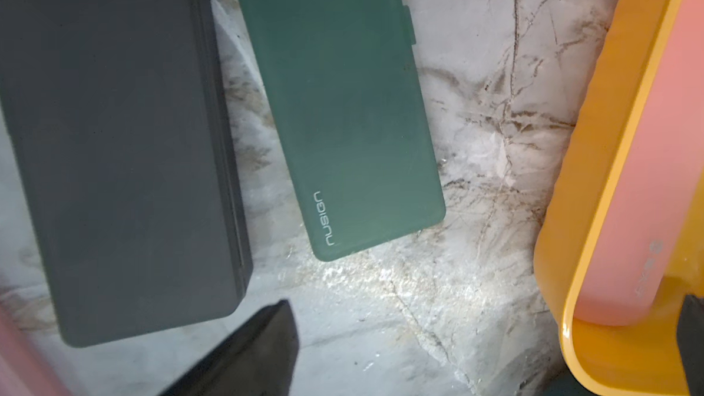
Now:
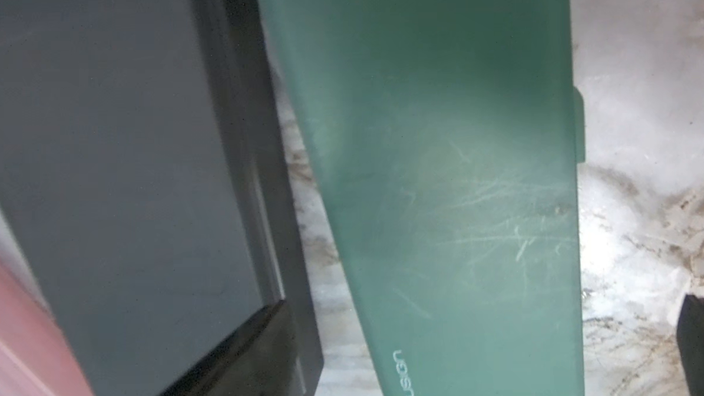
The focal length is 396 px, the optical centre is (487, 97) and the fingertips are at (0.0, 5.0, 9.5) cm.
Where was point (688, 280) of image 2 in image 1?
[502, 141]
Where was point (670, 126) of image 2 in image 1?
[467, 38]
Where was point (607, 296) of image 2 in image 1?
[456, 161]
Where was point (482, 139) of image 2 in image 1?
[356, 36]
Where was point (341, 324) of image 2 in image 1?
[267, 225]
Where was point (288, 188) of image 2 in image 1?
[226, 108]
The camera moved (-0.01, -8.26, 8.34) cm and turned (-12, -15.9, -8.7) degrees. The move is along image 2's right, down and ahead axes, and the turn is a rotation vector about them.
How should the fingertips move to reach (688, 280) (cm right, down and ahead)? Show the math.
Same point in image 1: (502, 141)
Lens distortion: small
Corrected for the turn = (502, 141) rotated by (12, 15.9, 8.7) degrees = (615, 68)
Disparity in y = 68 - 280 = -212 px
Pixels from centre = 68 - 97 = -29 px
Depth = (focal length * move down - pixels from centre * move ahead) / disparity = (396 * (-8.26) - (-29) * 8.34) / (-212) = (-3270.96 - (-241.86)) / (-212) = -3029.1 / (-212) = 14.3 cm
Right of the camera ~ 7.3 cm
Down from the camera ~ 6.2 cm
From the fingertips = (right, down, depth) - fingertips = (7.3, 6.2, 14.3) - (0.0, 5.0, 9.5) = (7.3, 1.2, 4.8) cm
If I closed now, would that point be between the fingertips? no
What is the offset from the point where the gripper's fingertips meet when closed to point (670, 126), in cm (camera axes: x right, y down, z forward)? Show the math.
Same point in image 1: (467, 38)
Lens distortion: small
Corrected for the turn = (467, 38) rotated by (12, 15.9, 8.7) degrees = (597, -48)
Disparity in y = -48 - 126 = -174 px
Pixels from centre = -48 - 97 = -145 px
Depth = (focal length * move down - pixels from centre * move ahead) / disparity = (396 * (-8.26) - (-145) * 8.34) / (-174) = (-3270.96 - (-1209.3)) / (-174) = -2061.66 / (-174) = 11.8 cm
Right of the camera = (x - centre x) * depth / focal length = (670 - 487) * 11.8 / 396 = 5.5 cm
Down from the camera = (y - centre y) * depth / focal length = (126 - 97) * 11.8 / 396 = 0.9 cm
From the fingertips = (right, down, depth) - fingertips = (5.5, 0.9, 11.8) - (0.0, 5.0, 9.5) = (5.5, -4.1, 2.3) cm
If I closed now, would that point be between the fingertips? no
